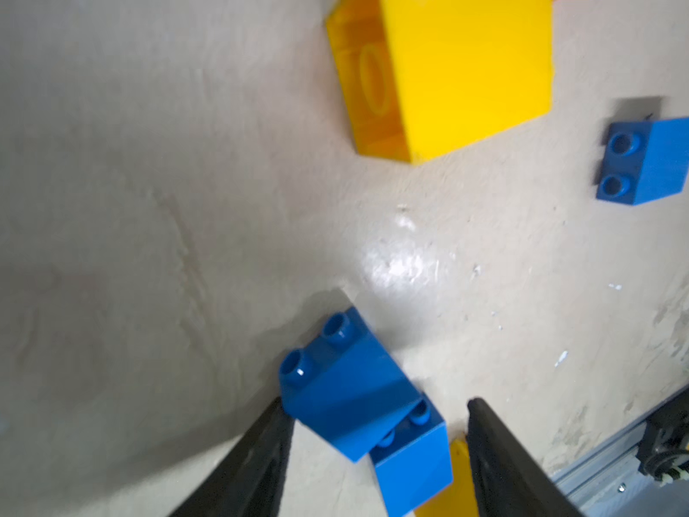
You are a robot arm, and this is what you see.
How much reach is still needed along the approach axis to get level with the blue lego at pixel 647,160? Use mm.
56 millimeters ahead.
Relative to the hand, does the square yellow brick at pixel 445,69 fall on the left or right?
Confirmed: right.
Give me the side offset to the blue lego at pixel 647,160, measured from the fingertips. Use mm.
109 millimeters right or so.
